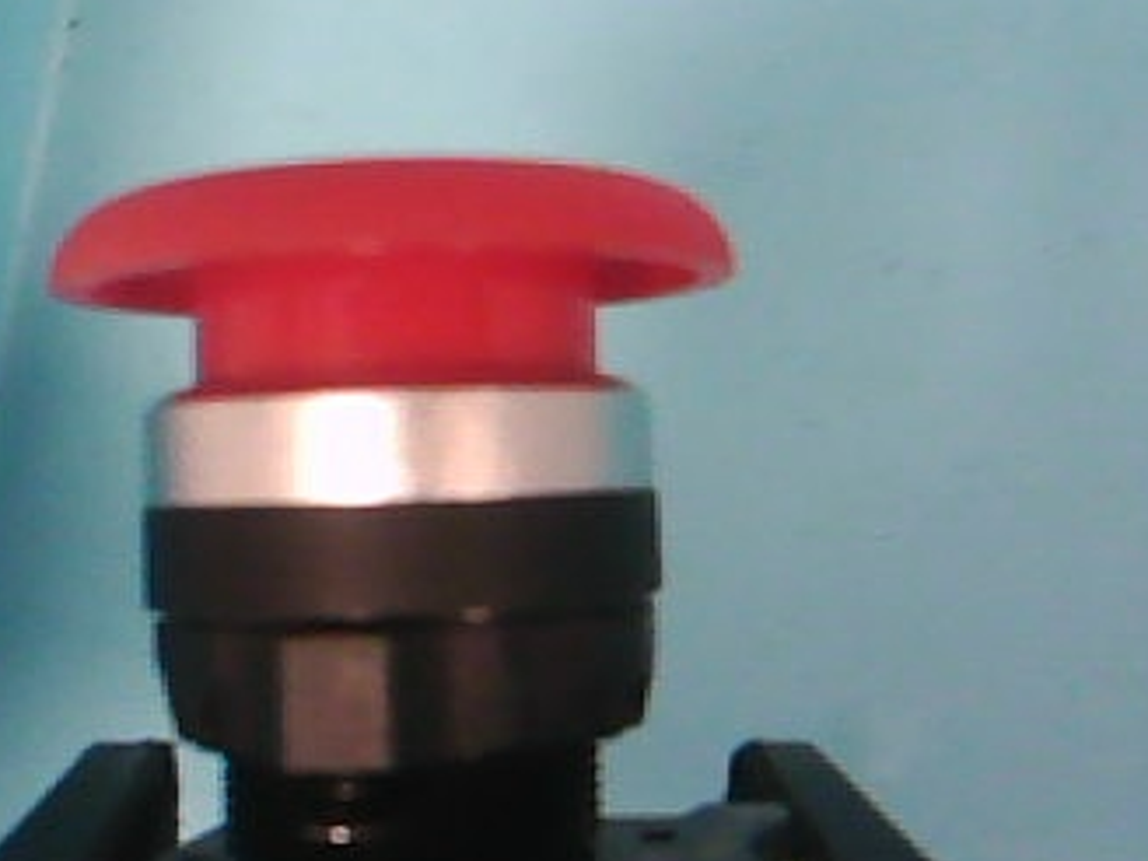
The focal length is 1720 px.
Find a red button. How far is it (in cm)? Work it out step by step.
Location: (327, 274)
Edge pixels: (54, 282), (729, 263)
Apparent size = √((729 − 54)² + (282 − 263)²) = 675 px
True size ≈ 4.0 cm
Distance = focal length × true size ÷ apparent size = 1720 × 4.0 ÷ 675 = 10.2 cm
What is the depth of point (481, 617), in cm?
9.1
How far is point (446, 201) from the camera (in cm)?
9.3
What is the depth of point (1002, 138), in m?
0.226
